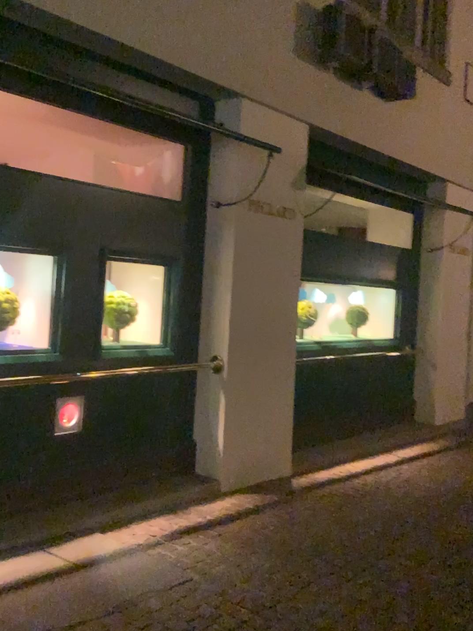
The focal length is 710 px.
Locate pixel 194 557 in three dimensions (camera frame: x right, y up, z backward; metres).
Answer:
(-0.25, -1.42, -4.24)

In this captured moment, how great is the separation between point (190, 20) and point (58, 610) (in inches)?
148

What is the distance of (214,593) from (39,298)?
2192 mm

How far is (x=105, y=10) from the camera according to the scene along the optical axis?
4296 mm

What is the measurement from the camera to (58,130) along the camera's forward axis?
4748 millimetres

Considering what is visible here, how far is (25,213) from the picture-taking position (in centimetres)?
437

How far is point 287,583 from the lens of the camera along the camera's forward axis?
4.00m

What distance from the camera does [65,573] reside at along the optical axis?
3.82m

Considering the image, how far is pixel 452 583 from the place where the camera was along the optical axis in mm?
4201

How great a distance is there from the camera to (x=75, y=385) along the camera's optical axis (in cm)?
478

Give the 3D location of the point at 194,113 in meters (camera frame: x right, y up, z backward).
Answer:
(-0.28, 1.34, -4.64)

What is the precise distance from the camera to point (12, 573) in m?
3.72

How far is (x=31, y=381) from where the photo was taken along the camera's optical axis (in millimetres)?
4479

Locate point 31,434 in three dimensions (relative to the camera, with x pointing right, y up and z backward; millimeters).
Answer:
(-1297, -755, -4550)
